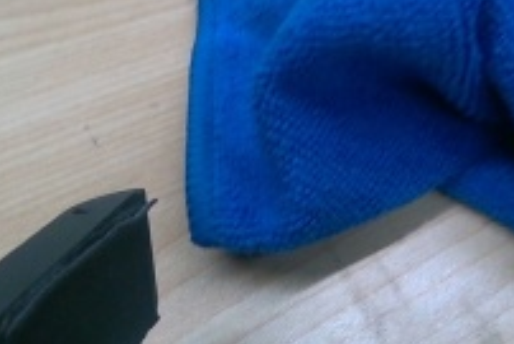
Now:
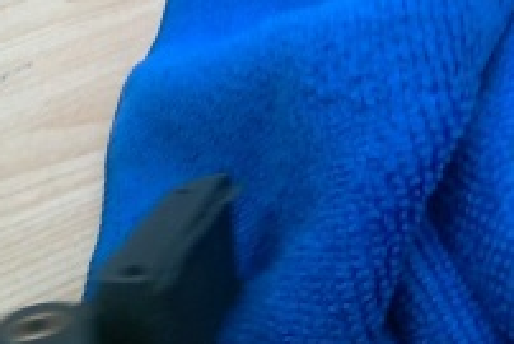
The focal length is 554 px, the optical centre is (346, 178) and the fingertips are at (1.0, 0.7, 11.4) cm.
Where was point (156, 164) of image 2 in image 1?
out of view
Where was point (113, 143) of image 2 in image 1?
out of view
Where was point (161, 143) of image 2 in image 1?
out of view
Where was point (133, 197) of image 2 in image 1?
[226, 2]
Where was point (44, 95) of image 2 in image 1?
out of view
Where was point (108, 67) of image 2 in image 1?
out of view
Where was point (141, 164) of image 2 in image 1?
out of view
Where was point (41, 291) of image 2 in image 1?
[139, 82]
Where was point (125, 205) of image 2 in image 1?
[220, 9]
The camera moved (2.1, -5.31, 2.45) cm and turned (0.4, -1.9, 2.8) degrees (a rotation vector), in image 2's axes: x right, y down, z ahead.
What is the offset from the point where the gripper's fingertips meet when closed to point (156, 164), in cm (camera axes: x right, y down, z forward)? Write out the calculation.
Same point in image 1: out of view, so can't triangulate
Estimated depth ≈ 12.8 cm
Right of the camera = (x - centre x) * depth / focal length = (156 - 346) * 12.8 / 554 = -4.4 cm
Down from the camera = (y - centre y) * depth / focal length = (164 - 178) * 12.8 / 554 = -0.3 cm
From the fingertips = (right, down, depth) - fingertips = (-4.4, -0.3, 12.8) - (1.0, 0.7, 11.4) = (-5.4, -1.0, 1.4) cm
Is that point where the fingertips would close? no
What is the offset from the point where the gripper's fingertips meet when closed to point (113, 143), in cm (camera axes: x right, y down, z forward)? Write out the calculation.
Same point in image 1: out of view, so can't triangulate
Estimated depth ≈ 14.6 cm
Right of the camera = (x - centre x) * depth / focal length = (113 - 346) * 14.6 / 554 = -6.1 cm
Down from the camera = (y - centre y) * depth / focal length = (143 - 178) * 14.6 / 554 = -0.9 cm
From the fingertips = (right, down, depth) - fingertips = (-6.1, -0.9, 14.6) - (1.0, 0.7, 11.4) = (-7.1, -1.6, 3.2) cm
Is that point where the fingertips would close? no
